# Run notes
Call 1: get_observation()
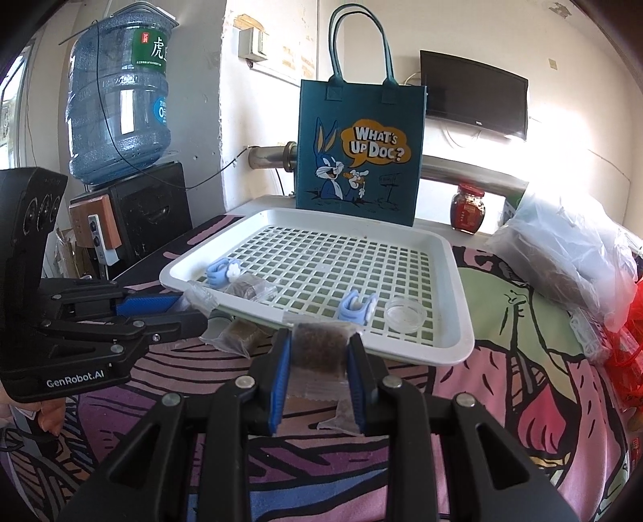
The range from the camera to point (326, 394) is 12 cm.
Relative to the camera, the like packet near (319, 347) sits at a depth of 11 cm.
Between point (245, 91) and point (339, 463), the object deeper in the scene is point (245, 91).
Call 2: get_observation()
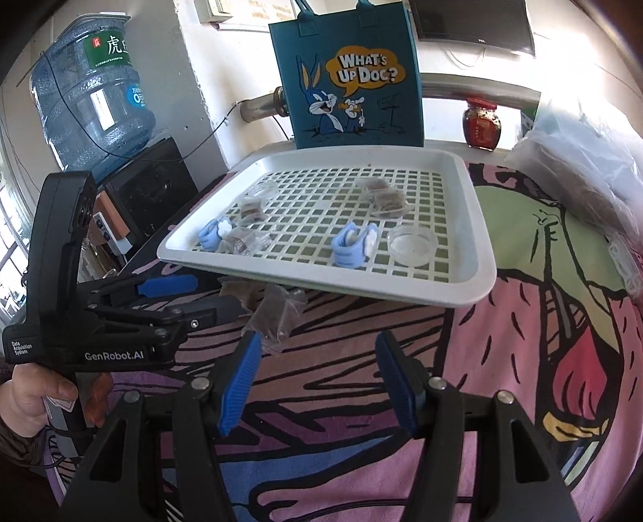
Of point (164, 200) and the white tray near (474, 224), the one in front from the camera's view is the white tray near (474, 224).
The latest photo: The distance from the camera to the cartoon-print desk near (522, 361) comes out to 11 cm.
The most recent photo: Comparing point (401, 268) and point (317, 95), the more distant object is point (317, 95).
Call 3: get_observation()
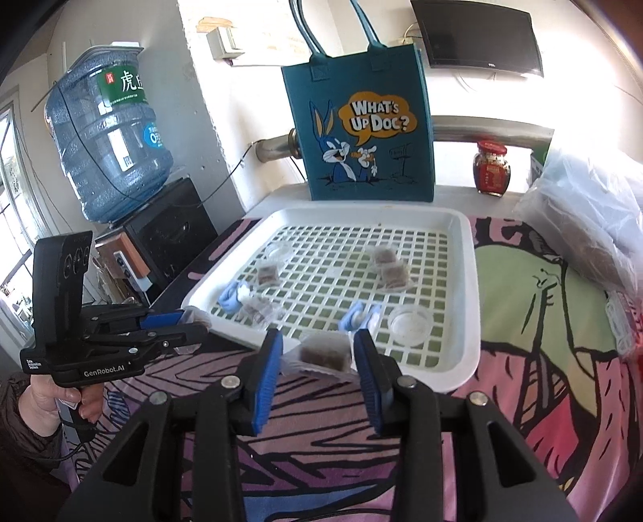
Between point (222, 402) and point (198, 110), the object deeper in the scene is point (198, 110).
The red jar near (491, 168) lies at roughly 35 cm from the camera.
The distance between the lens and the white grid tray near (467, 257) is 22 cm.
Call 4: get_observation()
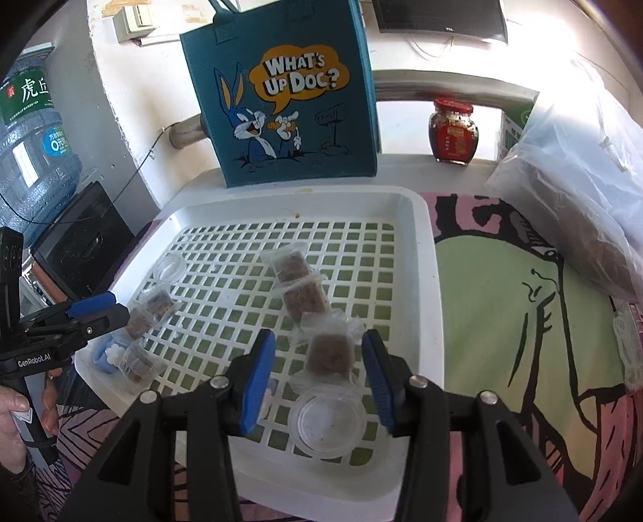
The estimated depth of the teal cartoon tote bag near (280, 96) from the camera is 28 cm.
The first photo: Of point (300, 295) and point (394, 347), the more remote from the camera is point (300, 295).
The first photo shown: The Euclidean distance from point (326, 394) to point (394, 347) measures 7 cm.
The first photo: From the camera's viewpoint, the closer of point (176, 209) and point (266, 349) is point (266, 349).
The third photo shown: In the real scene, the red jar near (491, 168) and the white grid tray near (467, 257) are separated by 28 cm, point to point.
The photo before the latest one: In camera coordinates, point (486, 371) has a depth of 16 cm.
